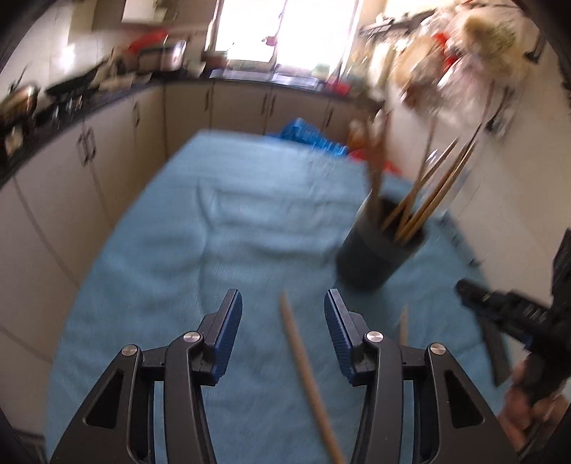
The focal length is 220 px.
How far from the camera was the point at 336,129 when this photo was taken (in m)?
1.277

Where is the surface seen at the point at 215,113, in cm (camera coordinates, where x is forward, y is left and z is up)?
(120.6, 44.1, 80.2)

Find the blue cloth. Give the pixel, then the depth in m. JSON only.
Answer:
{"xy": [214, 232], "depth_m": 0.273}

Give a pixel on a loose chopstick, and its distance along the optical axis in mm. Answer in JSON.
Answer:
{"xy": [307, 374], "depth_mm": 172}

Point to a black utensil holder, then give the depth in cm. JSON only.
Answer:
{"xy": [378, 250], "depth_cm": 20.0}

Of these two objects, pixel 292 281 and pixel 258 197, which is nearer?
pixel 292 281

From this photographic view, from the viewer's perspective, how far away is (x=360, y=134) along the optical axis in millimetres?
1077

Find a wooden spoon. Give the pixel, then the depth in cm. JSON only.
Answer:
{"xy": [374, 157], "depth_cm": 17.4}

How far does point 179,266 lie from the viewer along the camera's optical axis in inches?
8.90

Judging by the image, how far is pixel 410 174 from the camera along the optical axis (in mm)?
860

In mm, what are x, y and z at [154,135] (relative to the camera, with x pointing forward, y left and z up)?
(1152, 856, 680)

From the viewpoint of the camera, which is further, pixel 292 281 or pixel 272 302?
pixel 292 281

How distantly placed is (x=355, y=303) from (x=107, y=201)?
3.846 feet

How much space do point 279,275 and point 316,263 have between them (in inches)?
2.03

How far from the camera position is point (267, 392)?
0.517 ft

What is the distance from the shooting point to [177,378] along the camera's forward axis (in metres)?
0.052

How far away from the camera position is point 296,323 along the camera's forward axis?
0.212 m

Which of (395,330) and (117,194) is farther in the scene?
(117,194)

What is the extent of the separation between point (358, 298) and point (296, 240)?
0.365ft

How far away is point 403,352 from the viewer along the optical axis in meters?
0.068

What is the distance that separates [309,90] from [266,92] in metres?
0.265
